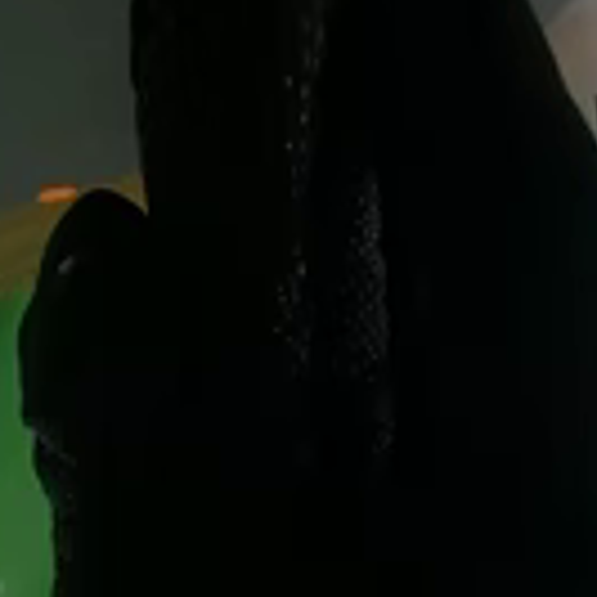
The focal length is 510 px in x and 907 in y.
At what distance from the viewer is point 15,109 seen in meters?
0.20

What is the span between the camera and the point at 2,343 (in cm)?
117.3

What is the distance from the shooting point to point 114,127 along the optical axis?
239mm

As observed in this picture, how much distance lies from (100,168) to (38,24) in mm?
104

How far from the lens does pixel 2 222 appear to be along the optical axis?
0.28m

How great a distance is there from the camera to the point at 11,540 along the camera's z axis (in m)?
1.17

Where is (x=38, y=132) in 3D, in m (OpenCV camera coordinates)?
(-0.114, -0.041, 0.220)

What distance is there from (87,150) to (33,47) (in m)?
0.07

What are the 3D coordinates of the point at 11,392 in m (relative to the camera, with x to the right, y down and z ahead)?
(-0.668, 0.123, 1.174)

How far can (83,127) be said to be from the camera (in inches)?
9.01

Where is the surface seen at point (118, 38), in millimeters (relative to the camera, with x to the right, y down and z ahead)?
(-68, -55, 188)

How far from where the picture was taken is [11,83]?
186 mm

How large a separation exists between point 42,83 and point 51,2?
0.120ft

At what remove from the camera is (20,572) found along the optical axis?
3.846 feet

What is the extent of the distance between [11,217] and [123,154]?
68 mm

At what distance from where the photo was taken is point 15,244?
0.31 m
